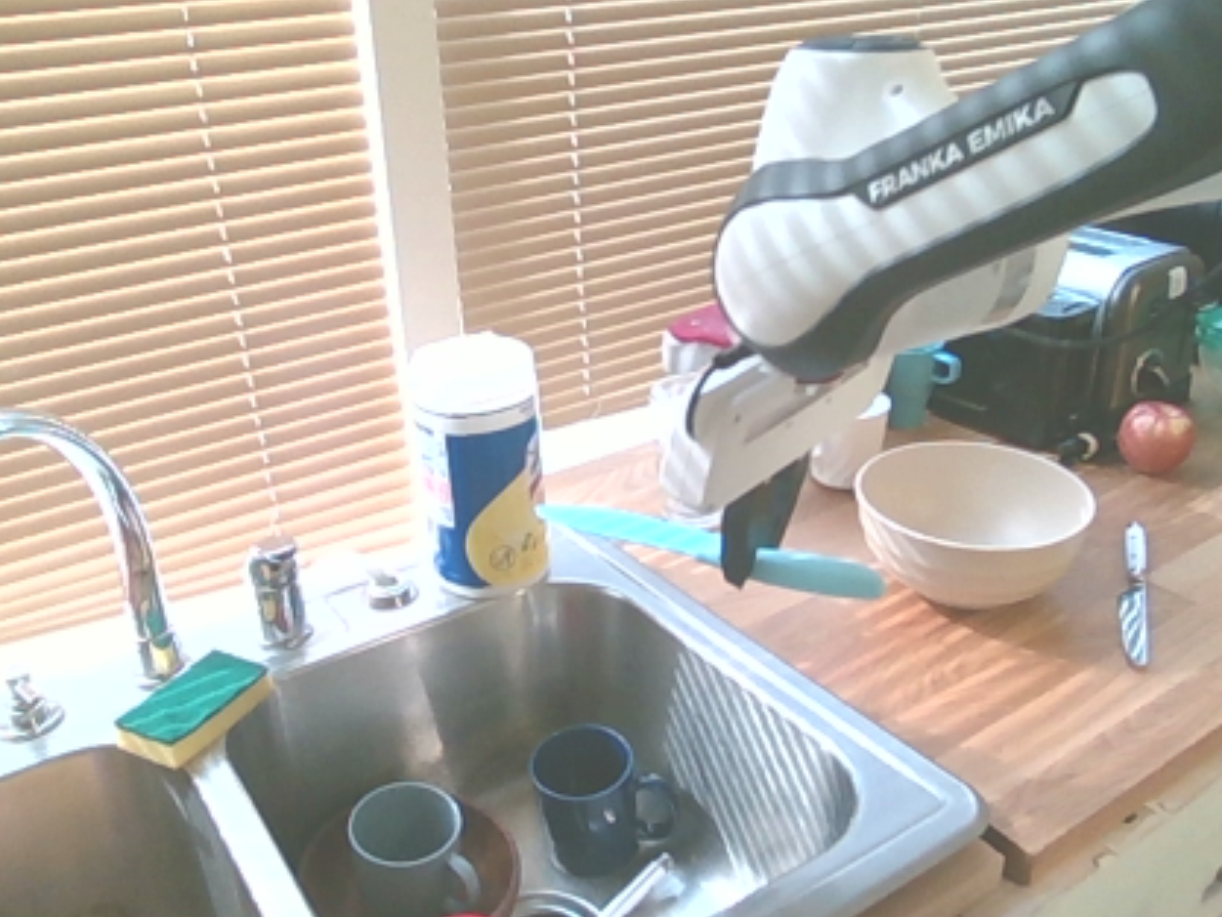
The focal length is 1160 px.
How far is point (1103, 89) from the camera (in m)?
0.392
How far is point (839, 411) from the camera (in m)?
0.735
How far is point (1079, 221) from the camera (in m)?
0.411
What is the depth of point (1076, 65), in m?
0.397
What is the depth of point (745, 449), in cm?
66.4
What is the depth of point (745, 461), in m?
0.670
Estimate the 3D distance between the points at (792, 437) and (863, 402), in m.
0.082
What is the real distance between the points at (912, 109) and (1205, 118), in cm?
20.2
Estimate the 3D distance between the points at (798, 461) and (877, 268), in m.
0.283
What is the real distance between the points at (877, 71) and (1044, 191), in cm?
17.9
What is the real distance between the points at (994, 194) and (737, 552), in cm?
37.2
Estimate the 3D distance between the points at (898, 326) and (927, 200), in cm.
6.9
